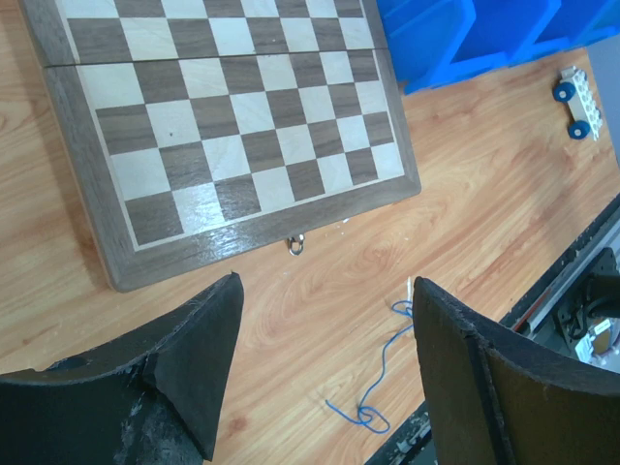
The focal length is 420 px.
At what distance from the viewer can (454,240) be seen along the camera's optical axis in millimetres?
473

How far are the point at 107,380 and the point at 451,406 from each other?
3.06 inches

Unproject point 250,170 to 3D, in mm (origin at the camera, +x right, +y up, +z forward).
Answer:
(-45, 47, 321)

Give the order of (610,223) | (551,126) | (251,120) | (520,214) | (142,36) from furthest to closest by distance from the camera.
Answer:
(610,223) → (551,126) → (520,214) → (251,120) → (142,36)

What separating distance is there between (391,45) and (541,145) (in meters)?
0.31

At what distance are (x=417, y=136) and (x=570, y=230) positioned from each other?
0.33 m

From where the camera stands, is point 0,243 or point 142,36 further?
point 142,36

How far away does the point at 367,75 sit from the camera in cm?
38.6

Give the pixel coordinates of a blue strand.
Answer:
(385,373)

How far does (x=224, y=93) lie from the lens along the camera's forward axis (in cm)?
31.3

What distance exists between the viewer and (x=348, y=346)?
0.39 m

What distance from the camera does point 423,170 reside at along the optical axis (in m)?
0.45

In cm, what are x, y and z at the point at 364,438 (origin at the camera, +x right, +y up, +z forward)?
(5.2, -19.5, 39.1)

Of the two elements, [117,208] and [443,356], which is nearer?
[443,356]

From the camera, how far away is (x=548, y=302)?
56.2 cm

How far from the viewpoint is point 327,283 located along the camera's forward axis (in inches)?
14.98

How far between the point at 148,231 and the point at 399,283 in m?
0.25

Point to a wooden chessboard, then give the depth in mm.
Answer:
(230, 116), 315 mm

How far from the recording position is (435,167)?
463 millimetres
